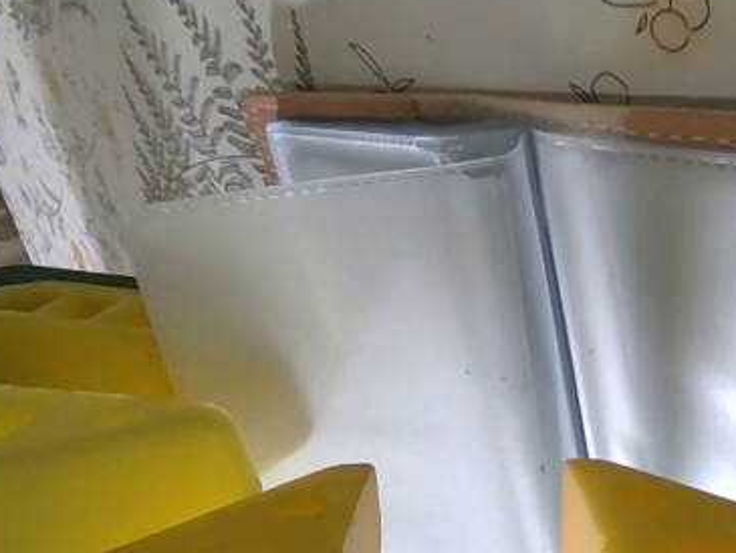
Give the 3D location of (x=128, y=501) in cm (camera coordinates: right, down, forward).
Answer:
(-2.7, 2.5, 9.6)

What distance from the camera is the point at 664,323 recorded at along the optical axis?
3.82 inches

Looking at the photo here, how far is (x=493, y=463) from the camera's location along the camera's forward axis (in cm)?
12.0

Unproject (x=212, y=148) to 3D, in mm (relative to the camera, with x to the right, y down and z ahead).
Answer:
(-41, -35, 216)

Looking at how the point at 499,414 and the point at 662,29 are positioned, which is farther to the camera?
the point at 499,414

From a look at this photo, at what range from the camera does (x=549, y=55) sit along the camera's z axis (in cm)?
10.2

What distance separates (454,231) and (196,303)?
4.3 cm

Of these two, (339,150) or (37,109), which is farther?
(37,109)

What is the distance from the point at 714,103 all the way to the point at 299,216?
5.6cm

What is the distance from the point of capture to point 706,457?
0.347ft

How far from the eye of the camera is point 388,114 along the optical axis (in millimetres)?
139

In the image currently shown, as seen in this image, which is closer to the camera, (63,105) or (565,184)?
(565,184)

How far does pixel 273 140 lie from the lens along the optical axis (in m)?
0.171

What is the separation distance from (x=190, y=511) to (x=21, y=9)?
0.290 m

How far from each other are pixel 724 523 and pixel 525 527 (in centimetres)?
5.4

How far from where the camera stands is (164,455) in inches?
3.82

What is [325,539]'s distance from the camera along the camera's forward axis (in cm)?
7.5

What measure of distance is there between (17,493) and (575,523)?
0.059 metres

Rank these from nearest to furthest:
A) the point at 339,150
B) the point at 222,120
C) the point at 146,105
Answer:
the point at 339,150
the point at 222,120
the point at 146,105

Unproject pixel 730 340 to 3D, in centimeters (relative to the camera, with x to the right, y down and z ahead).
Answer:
(4.3, 0.8, 9.1)

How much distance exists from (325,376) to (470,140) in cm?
4.1

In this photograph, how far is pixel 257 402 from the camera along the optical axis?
12.7 centimetres

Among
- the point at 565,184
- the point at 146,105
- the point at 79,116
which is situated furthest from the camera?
the point at 79,116
